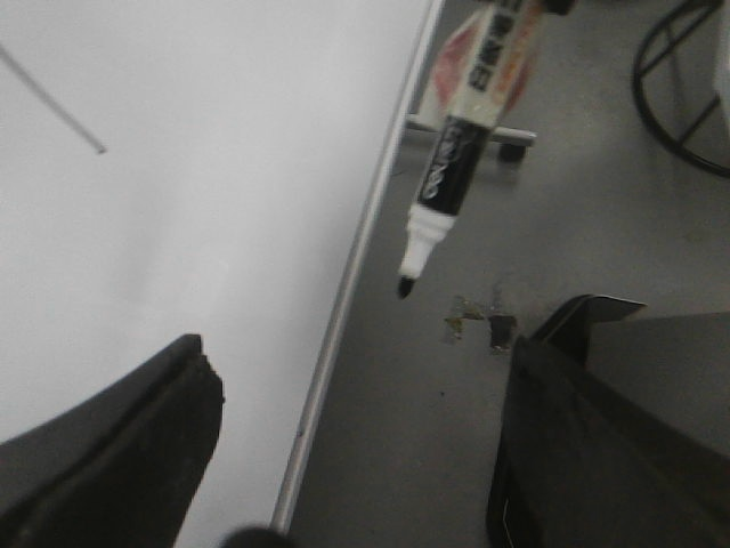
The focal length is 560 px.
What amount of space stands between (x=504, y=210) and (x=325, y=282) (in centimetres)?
80.1

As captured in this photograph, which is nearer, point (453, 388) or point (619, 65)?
point (453, 388)

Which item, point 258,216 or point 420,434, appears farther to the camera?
point 420,434

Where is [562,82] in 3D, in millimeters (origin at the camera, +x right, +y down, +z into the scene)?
(436, -367, 1246)

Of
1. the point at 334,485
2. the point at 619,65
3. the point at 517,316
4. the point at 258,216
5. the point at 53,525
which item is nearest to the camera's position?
the point at 53,525

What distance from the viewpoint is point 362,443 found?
1.033 metres

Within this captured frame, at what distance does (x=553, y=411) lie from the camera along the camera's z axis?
9.6 centimetres

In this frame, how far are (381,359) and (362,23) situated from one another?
735mm

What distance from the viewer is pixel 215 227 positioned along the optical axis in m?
0.362

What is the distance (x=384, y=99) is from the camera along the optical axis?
0.490m

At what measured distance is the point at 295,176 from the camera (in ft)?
1.353

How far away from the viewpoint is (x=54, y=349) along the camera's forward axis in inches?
11.40

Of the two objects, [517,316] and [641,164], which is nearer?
[517,316]

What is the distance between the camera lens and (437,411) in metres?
1.039

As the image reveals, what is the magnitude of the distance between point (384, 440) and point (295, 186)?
740mm

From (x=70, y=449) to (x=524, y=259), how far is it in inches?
43.58

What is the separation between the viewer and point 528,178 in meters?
1.178

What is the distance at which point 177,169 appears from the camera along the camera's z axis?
34.3 centimetres

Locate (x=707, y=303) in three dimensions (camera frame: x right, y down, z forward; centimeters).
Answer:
(63.5, 10.1, 104.9)

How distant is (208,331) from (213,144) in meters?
0.120

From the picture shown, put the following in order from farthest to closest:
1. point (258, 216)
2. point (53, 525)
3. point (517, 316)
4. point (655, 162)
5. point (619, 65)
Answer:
point (619, 65) > point (655, 162) > point (517, 316) > point (258, 216) > point (53, 525)

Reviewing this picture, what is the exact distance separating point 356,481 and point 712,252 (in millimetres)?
798

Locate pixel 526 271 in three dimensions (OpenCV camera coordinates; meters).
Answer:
(0.318, 0.044, 1.110)
